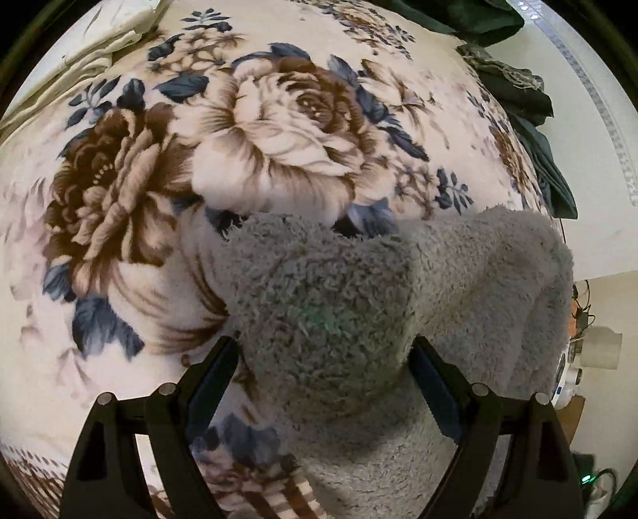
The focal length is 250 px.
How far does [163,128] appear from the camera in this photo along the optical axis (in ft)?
0.430

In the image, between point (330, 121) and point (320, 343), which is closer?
point (320, 343)

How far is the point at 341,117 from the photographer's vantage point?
0.619 feet

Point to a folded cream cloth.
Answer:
[92,56]

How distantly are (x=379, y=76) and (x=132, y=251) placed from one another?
30.9 cm

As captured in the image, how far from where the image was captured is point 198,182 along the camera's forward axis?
0.139m

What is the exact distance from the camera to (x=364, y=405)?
98mm

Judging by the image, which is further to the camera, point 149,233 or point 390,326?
point 149,233

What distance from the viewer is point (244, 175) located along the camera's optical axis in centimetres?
15.1

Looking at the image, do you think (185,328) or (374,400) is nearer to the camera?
(374,400)

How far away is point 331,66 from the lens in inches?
7.62

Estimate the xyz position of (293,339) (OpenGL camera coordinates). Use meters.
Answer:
(-0.012, -0.030, -0.097)

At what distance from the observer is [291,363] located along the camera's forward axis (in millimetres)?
97

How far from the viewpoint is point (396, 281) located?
0.100m

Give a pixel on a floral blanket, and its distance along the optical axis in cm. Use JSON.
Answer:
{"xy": [199, 160], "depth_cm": 14.1}

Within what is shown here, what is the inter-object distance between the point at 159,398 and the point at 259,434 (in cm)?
10.3

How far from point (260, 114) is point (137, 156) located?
0.337 ft

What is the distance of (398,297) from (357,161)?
0.134 meters

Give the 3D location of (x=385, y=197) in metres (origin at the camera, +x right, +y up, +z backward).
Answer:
(0.054, 0.059, -0.190)

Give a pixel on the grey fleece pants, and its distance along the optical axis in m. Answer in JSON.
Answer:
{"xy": [399, 304], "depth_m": 0.100}
